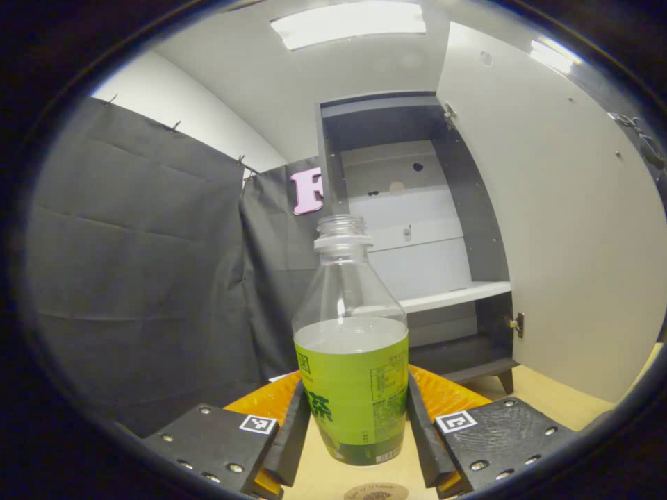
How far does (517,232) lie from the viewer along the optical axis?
0.321 meters

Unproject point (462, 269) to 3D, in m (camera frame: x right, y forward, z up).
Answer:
(0.436, 0.661, -0.076)

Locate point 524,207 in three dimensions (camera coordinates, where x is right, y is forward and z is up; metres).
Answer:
(0.339, 0.281, 0.089)

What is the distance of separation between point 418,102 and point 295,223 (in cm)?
90.0

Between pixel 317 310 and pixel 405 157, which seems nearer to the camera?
pixel 317 310

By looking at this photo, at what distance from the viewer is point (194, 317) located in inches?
32.01

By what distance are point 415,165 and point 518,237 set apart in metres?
0.541

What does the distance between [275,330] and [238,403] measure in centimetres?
107.3

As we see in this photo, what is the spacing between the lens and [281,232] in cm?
118.9

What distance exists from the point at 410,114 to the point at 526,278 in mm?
639

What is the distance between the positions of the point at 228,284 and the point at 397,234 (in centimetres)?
87.5

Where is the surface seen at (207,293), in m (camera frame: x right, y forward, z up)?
(-0.607, 0.924, -0.230)

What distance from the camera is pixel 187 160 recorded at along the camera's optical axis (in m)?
0.999

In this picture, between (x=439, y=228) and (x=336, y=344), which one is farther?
(x=439, y=228)

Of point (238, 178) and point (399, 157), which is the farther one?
point (238, 178)

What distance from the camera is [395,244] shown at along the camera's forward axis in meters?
0.706

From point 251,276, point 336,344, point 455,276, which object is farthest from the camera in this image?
point 251,276

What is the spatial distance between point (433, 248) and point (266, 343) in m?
0.968

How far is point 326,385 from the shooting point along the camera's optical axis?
0.288 feet

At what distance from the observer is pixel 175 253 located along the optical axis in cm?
83.4

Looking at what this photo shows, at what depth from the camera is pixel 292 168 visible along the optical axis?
132.0cm

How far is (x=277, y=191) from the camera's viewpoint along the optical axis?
4.230ft

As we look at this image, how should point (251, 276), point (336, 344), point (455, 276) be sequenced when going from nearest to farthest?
point (336, 344)
point (455, 276)
point (251, 276)
